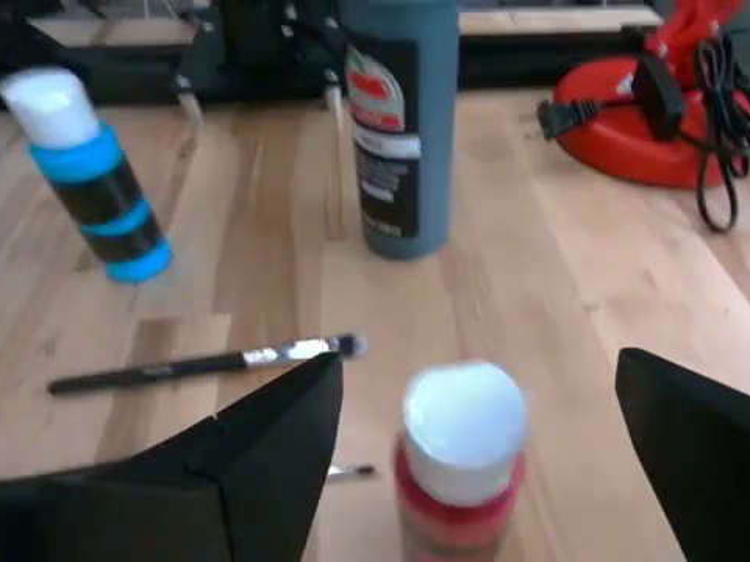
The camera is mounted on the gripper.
- If the aim is to nudge the white cap seen at column 464, row 403 so it ends up further from the white-capped blue bottle seen at column 75, row 149, should the gripper contact the white cap seen at column 464, row 403 on its right or left side from the camera's perspective?
- left
- Turn the image upside down: which of the white-capped blue bottle seen at column 75, row 149 or the white cap seen at column 464, row 403 would now appear higher?
- the white cap
- Tapping the white cap seen at column 464, row 403 on its right side as the camera sees it: will that move the white cap seen at column 464, row 403 away from the white-capped blue bottle seen at column 75, row 149?
- no
